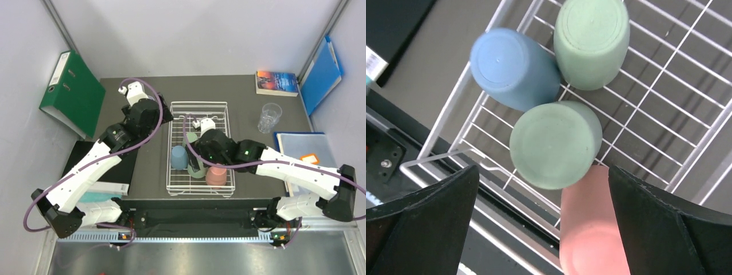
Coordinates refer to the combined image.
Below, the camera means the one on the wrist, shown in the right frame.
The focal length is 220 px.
Q: Should the TCP slide left or right to align with the salmon-pink plastic cup at column 595, row 229?
A: Right
Q: How much further along its pointing direction must the tool tip go to reach the level of the mint-green tapered plastic cup at column 555, row 143?
A: 15 mm
Q: Where does the light-blue plastic cup at column 512, row 69 sit laterally compared with the fingertips?
A: 25 mm to the left
Q: If the gripper moves 32 mm in the direction it points, is it still short of the light-blue plastic cup at column 512, row 69, or not? True or false?
A: True
